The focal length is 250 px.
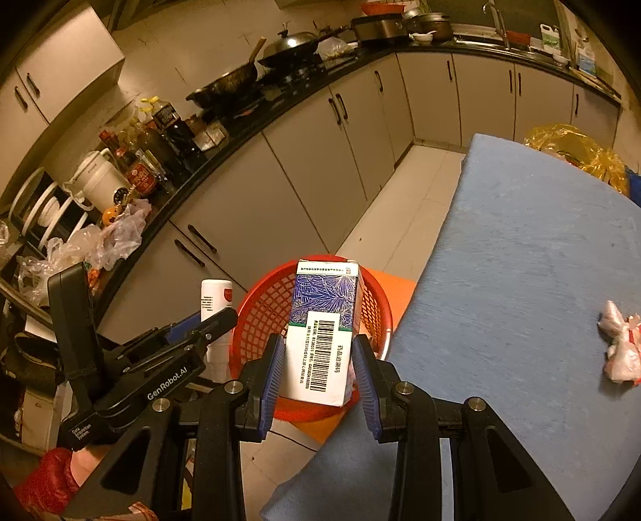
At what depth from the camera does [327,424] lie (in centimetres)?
36.0

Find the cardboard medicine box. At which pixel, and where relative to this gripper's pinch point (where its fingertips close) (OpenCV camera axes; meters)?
(323, 333), offset (0.003, -0.009, -0.011)

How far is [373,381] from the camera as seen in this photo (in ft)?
0.266

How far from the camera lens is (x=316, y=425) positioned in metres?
0.369

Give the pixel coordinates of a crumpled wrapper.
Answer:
[621,353]

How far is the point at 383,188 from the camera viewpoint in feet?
4.573

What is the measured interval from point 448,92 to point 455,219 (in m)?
1.410

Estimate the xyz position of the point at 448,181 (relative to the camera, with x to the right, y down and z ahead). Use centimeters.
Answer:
(80.7, -57.8, 125.2)

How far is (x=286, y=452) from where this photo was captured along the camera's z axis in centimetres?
82.1

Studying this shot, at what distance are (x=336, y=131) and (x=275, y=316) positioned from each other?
877 mm

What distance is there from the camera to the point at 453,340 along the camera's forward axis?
0.697 ft

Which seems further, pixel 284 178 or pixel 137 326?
pixel 284 178

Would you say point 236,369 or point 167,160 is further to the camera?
point 167,160

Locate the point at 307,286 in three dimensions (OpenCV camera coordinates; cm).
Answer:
(-0.4, 0.5, 12.9)

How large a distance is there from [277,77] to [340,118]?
36.3 centimetres

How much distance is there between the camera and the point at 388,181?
1.414m

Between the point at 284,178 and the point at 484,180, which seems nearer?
the point at 484,180

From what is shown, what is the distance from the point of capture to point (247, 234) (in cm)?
79.0

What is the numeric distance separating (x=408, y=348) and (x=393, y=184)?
4.529 ft
